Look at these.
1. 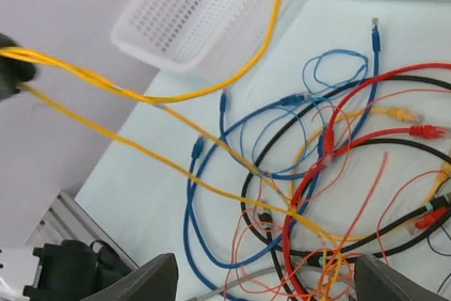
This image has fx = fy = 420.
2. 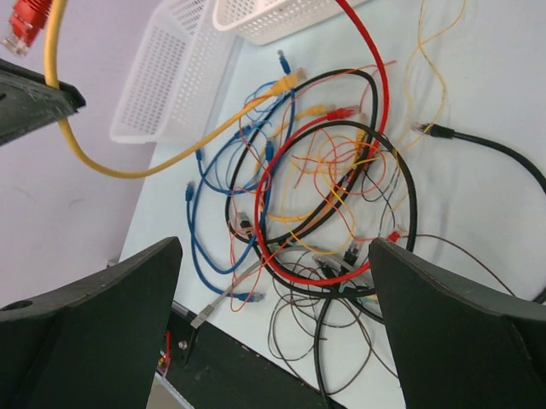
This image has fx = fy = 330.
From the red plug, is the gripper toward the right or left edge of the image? Right.
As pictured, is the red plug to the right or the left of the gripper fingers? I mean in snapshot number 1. Right.
